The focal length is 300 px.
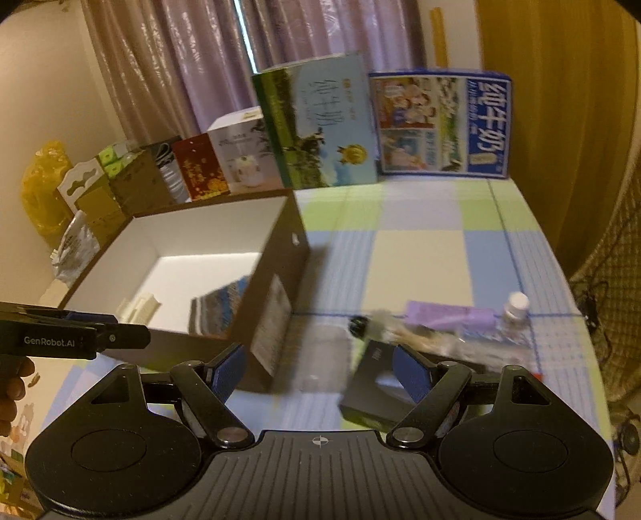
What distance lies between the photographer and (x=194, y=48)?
1107mm

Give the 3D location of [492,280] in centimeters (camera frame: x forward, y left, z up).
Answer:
(36.3, -23.4, -0.6)

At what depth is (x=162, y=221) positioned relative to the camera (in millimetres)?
481

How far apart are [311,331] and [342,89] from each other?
41.3 cm

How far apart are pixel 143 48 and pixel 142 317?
1668mm

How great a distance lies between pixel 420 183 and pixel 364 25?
3.458 ft

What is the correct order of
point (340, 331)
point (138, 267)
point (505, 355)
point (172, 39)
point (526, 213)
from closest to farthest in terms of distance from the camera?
point (505, 355) → point (340, 331) → point (526, 213) → point (138, 267) → point (172, 39)

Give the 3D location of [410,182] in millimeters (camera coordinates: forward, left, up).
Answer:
(575, -183, 192)

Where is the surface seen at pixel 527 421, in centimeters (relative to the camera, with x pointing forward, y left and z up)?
(5.3, -4.9, -3.5)

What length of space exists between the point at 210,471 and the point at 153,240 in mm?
583

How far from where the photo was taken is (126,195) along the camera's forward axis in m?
1.050

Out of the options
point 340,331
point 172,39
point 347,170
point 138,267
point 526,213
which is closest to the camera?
point 340,331

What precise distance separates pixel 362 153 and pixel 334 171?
7.0 centimetres

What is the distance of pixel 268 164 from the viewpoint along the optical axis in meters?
0.597

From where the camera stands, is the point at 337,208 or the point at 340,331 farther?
the point at 337,208

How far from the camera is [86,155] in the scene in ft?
4.321

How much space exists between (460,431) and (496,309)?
33.5cm

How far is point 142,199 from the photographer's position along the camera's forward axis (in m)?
1.165

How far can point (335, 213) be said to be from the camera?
542 millimetres

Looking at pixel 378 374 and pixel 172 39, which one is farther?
pixel 172 39

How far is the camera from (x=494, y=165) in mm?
513

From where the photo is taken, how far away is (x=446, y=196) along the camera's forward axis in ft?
1.703

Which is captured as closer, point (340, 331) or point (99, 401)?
point (99, 401)
